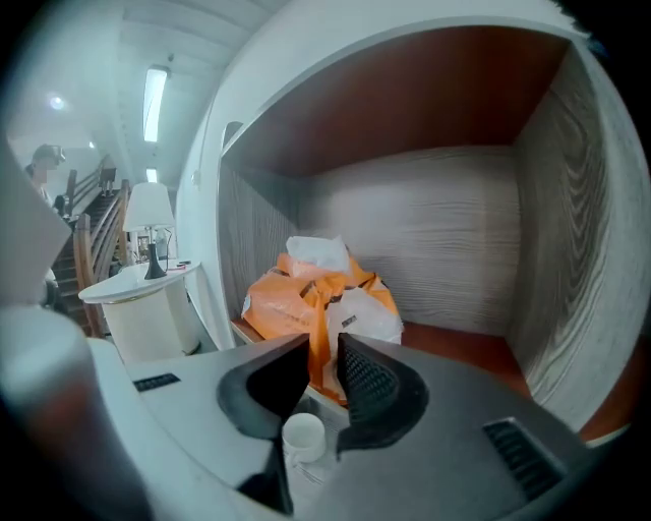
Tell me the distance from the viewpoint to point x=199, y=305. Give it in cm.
126.4 cm.
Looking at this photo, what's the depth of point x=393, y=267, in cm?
17.5 cm.
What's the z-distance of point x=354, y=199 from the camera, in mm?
195 mm.
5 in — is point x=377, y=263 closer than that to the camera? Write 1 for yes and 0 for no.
0
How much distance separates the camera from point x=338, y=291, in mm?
110 mm.
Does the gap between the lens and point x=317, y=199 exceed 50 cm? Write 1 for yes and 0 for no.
0
